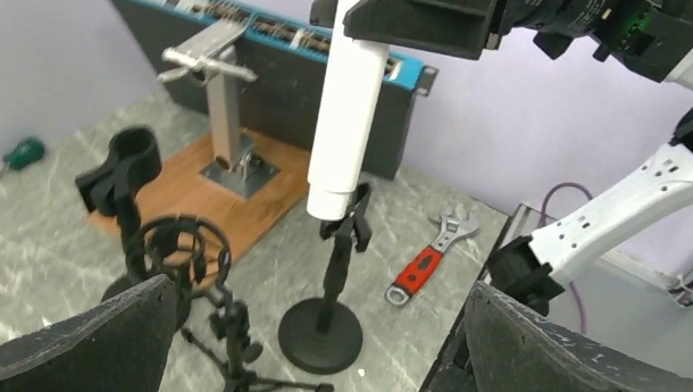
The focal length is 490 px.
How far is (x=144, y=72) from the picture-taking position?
3.043ft

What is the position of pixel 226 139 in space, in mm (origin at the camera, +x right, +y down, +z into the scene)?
(-173, -79, 713)

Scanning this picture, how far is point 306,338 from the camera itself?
610 millimetres

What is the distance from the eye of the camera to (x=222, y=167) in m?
0.76

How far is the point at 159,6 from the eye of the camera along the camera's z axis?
0.66 m

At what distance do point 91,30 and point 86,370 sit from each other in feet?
2.75

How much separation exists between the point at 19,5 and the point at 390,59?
513mm

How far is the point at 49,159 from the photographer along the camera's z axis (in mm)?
783

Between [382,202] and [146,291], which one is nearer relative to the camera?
[146,291]

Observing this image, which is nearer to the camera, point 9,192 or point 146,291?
point 146,291

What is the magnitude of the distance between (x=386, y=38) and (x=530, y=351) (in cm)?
20.5

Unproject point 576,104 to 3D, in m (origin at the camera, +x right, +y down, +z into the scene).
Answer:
(0.358, -0.142, 0.775)

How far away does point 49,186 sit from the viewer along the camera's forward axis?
29.14 inches

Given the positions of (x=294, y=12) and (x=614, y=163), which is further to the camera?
(x=294, y=12)

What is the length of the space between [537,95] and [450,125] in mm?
159

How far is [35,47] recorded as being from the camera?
720 mm

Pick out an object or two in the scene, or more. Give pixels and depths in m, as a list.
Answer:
- round-base stand (321, 334): 0.617 m
- microphone (352, 101): 0.280 m

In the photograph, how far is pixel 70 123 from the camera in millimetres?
831
